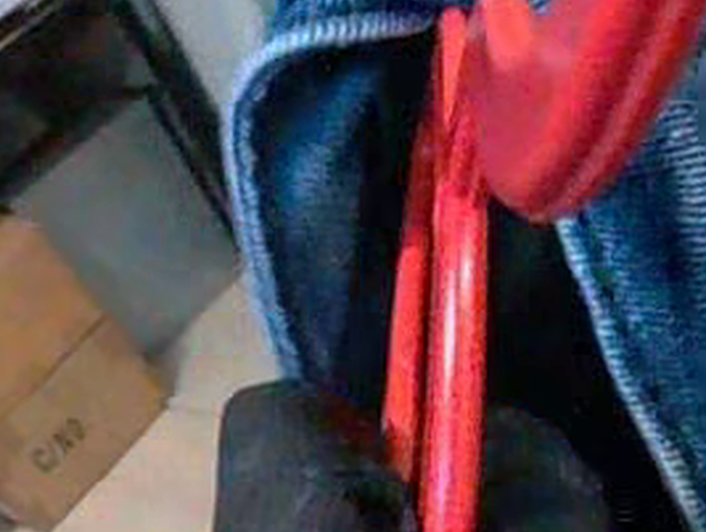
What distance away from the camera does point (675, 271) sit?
0.322 ft

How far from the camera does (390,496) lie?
70 millimetres

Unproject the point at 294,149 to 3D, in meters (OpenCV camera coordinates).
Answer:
(-0.006, -0.012, 0.109)

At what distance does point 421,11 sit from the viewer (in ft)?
0.343

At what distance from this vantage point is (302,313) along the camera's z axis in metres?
0.113

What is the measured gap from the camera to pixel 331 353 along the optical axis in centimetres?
11.4

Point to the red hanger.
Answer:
(466, 289)

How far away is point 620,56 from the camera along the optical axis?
0.060 metres

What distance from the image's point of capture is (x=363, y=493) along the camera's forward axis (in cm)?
6.9

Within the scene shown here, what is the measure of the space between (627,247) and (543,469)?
2.9 cm

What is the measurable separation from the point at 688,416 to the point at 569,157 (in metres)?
0.044

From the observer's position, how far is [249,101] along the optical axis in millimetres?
106

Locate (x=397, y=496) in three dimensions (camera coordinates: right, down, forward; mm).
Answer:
(3, 15, 70)
